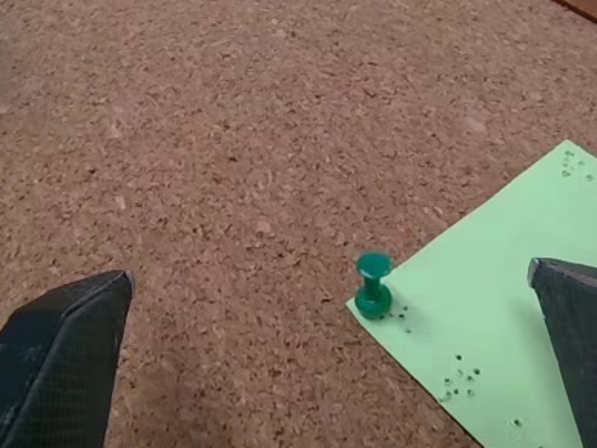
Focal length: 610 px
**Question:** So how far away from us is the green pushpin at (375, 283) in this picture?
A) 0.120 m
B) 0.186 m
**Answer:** A) 0.120 m

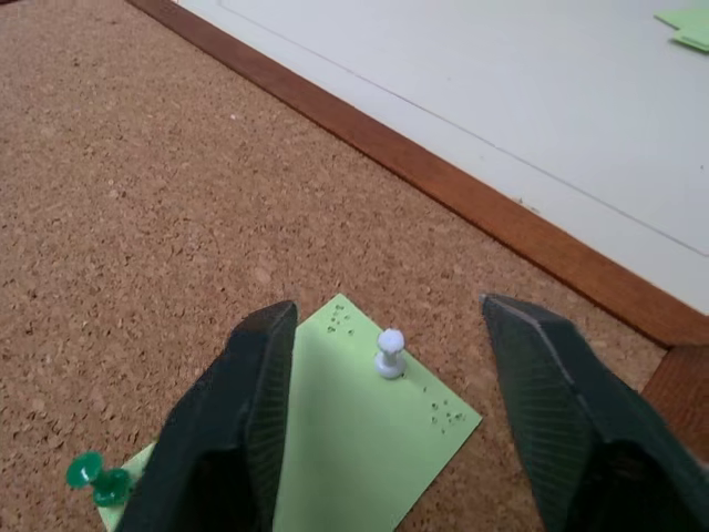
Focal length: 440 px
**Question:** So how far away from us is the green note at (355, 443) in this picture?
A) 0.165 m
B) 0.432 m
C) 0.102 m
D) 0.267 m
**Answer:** C) 0.102 m

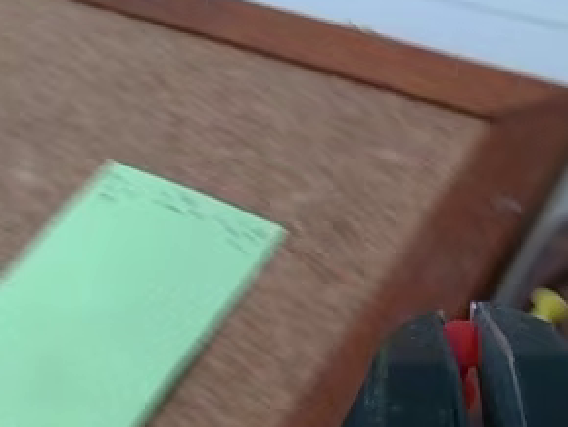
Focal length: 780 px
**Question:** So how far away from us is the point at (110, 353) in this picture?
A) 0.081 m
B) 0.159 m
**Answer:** B) 0.159 m

